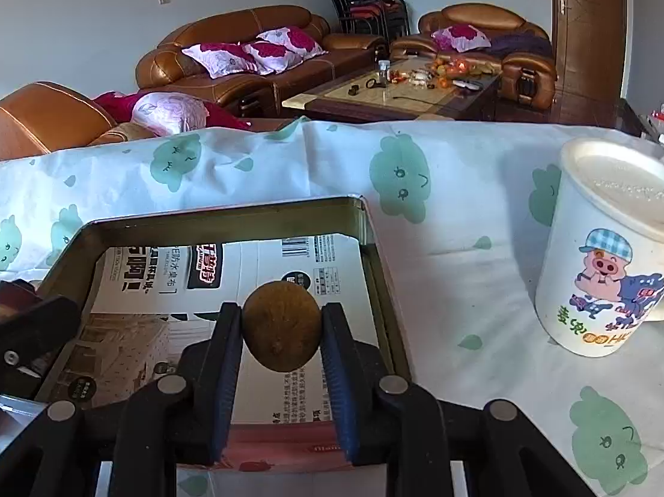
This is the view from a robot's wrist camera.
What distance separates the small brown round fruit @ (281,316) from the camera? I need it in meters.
Close to 0.108 meters.
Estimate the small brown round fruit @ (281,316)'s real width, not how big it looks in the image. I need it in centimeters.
That'd be about 2.4 centimeters.
